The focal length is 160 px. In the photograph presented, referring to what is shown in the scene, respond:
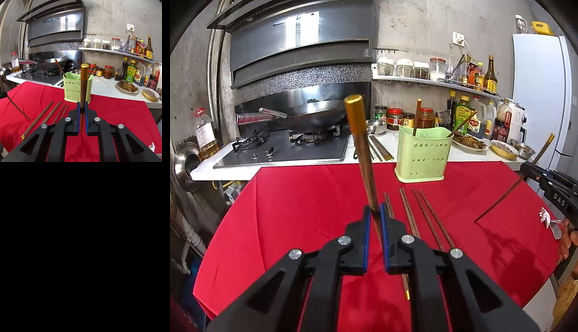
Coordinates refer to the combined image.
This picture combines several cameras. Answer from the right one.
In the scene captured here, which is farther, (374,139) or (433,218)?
(374,139)

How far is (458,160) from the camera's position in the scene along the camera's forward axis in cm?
54.8

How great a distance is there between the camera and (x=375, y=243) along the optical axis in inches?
10.14

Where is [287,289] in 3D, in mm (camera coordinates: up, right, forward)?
(-46, -34, 42)

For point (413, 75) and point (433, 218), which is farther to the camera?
point (413, 75)

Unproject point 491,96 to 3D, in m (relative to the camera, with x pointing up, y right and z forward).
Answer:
(0.452, 0.705, 0.657)

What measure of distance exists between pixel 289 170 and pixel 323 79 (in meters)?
0.557

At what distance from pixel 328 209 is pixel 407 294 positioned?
9.19 inches

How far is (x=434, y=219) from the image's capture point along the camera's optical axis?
30.3 centimetres

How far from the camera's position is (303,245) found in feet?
0.801

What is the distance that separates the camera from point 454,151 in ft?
2.022

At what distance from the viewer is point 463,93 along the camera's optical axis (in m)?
0.756

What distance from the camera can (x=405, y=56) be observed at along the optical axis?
66.8 centimetres

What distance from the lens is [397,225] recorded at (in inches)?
3.69

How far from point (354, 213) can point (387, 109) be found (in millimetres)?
682

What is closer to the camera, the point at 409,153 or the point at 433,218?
the point at 433,218

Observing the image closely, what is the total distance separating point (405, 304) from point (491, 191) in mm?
400
